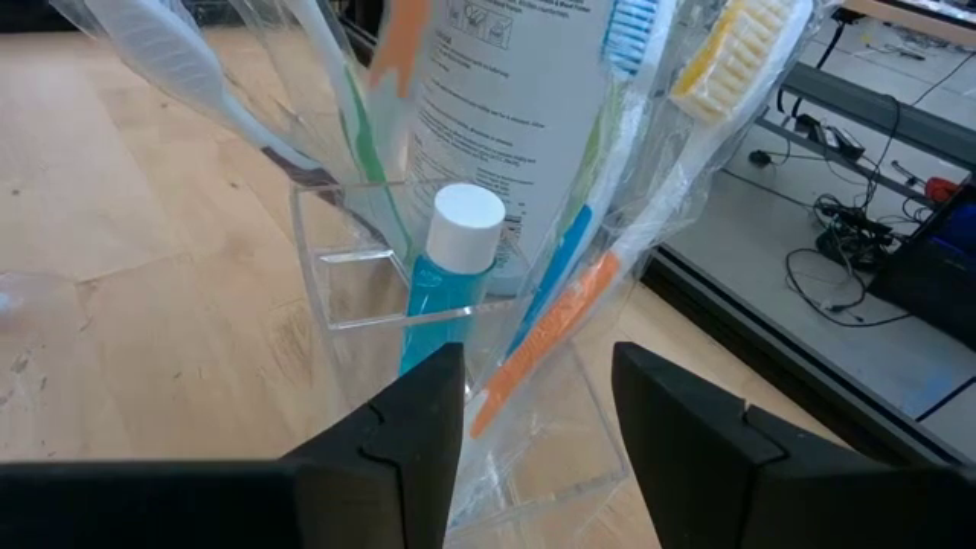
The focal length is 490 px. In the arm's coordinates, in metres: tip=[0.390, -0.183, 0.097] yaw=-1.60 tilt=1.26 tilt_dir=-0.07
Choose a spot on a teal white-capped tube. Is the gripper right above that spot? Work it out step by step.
Teal white-capped tube: pixel (452, 275)
Going straight down, the gripper lands at: (482, 539)
Gap right in the image: about -0.020 m
Gap up in the image: about 0.048 m
Image right, in the arm's axes = (cos(yaw), sin(yaw)) = (cos(-1.60), sin(-1.60)) = (-0.029, -1.000)
Image up, in the arm's axes = (-sin(yaw), cos(yaw)) = (1.000, -0.029)
Move = gap right * image right + gap up * image up = -0.020 * (-0.029, -1.000) + 0.048 * (1.000, -0.029) = (0.049, 0.019) m
Target = tip + move = (0.390, -0.183) + (0.049, 0.019) = (0.439, -0.164) m
Distance to move = sqrt(0.049^2 + 0.019^2) = 0.053 m
Lined up (within 0.02 m)? 0.053 >= 0.02, so no
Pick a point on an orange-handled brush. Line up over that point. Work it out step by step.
Orange-handled brush: pixel (557, 314)
Going straight down, the gripper lands at: (482, 539)
Gap right in the image: about 0.008 m
Gap up in the image: about 0.024 m
Image right, in the arm's axes = (cos(yaw), sin(yaw)) = (cos(-1.60), sin(-1.60)) = (-0.029, -1.000)
Image up, in the arm's axes = (-sin(yaw), cos(yaw)) = (1.000, -0.029)
Move = gap right * image right + gap up * image up = 0.008 * (-0.029, -1.000) + 0.024 * (1.000, -0.029) = (0.024, -0.009) m
Target = tip + move = (0.390, -0.183) + (0.024, -0.009) = (0.414, -0.192) m
Distance to move = sqrt(0.024^2 + (-0.009)^2) = 0.026 m
Lined up already (within 0.02 m)? 0.026 >= 0.02, so no
